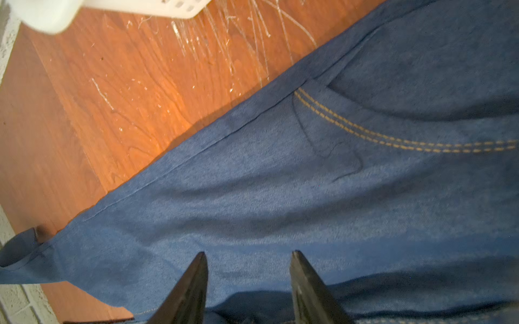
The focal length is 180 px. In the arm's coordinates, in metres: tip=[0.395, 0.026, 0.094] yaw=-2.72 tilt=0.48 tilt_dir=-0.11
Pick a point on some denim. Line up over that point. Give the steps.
Denim: pixel (280, 182)
Where the gripper would land: (284, 200)
Offset right in the image: about -0.004 m
Offset up in the image: about 0.015 m
Image right, in the arm's axes = (cos(yaw), sin(yaw)) = (cos(-2.72), sin(-2.72)) = (-0.912, -0.409)
Image up, in the arm's axes = (-sin(yaw), cos(yaw)) = (0.409, -0.912)
Move = offset right * image right + offset up * image up = -0.004 * (-0.912, -0.409) + 0.015 * (0.409, -0.912) = (0.010, -0.012) m
Goal = tip + move = (0.395, 0.026) + (0.010, -0.012) = (0.405, 0.014) m
Distance to move = sqrt(0.010^2 + (-0.012)^2) = 0.016 m
Lined up before moving (within 0.02 m)? 0.016 < 0.02, so yes
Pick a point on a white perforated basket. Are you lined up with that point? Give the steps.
White perforated basket: pixel (56, 13)
Where the gripper would land: (284, 200)
Offset right in the image: about -0.089 m
Offset up in the image: about 0.112 m
Image right, in the arm's axes = (cos(yaw), sin(yaw)) = (cos(-2.72), sin(-2.72)) = (-0.912, -0.409)
Image up, in the arm's axes = (-sin(yaw), cos(yaw)) = (0.409, -0.912)
Move = offset right * image right + offset up * image up = -0.089 * (-0.912, -0.409) + 0.112 * (0.409, -0.912) = (0.127, -0.066) m
Goal = tip + move = (0.395, 0.026) + (0.127, -0.066) = (0.522, -0.040) m
Distance to move = sqrt(0.127^2 + (-0.066)^2) = 0.143 m
Lined up (within 0.02 m)? 0.143 >= 0.02, so no
